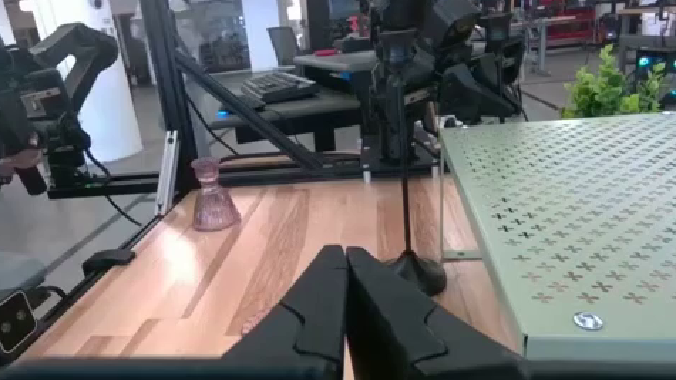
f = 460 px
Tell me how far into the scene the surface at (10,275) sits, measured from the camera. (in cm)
52 centimetres
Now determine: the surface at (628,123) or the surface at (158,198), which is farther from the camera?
the surface at (158,198)
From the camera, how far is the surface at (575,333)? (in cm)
17 centimetres
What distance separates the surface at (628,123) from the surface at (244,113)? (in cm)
53 centimetres
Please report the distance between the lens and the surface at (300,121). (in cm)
108 centimetres
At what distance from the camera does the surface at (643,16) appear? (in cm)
440 centimetres
